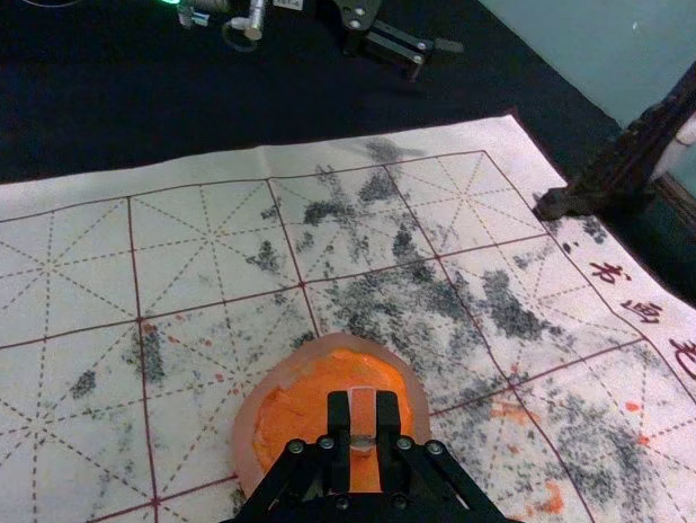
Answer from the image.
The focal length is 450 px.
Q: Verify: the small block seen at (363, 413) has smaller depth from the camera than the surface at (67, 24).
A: yes
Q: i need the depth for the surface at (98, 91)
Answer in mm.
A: 376 mm
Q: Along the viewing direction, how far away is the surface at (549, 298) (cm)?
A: 30.1 cm
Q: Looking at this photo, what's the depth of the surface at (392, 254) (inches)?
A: 12.1 in
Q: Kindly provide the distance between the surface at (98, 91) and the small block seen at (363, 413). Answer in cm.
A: 37.2 cm
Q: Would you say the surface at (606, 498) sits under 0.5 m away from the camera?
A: yes
